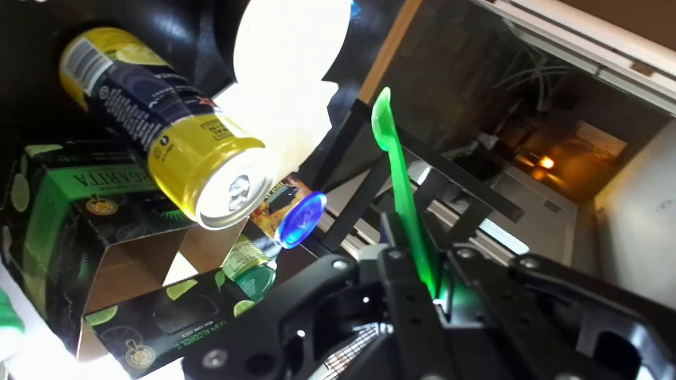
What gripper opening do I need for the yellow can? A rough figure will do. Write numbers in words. Two inches.
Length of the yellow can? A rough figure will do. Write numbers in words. Six inches.
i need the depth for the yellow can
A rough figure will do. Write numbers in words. Seven inches.
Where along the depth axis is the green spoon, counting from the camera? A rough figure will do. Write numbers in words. Seven inches.
